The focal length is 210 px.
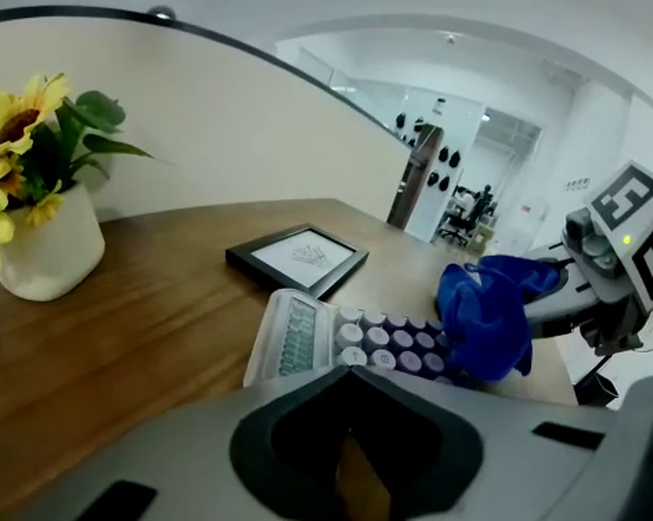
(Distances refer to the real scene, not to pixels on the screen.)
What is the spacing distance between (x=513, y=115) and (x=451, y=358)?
3714 mm

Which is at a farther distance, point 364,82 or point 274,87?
point 364,82

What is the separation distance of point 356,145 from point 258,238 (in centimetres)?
46.7

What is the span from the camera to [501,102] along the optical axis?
1920 mm

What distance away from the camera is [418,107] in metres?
2.668

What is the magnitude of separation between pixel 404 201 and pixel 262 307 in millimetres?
1523

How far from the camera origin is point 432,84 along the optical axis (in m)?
2.369

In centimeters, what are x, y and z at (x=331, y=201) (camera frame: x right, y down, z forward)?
(1.3, -16.9, 57.8)

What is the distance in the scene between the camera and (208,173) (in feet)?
1.011

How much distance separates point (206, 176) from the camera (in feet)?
1.012

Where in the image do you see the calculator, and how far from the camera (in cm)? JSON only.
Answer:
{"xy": [343, 339], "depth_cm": 13.7}

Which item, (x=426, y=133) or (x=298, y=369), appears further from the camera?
(x=426, y=133)

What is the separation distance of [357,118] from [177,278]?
58.7cm

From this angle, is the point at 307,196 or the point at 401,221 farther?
the point at 401,221

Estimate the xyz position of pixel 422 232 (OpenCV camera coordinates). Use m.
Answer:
(1.591, -0.468, 3.225)

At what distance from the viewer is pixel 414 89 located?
2598mm

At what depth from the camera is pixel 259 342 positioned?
12.5 centimetres

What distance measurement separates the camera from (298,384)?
3.36 inches
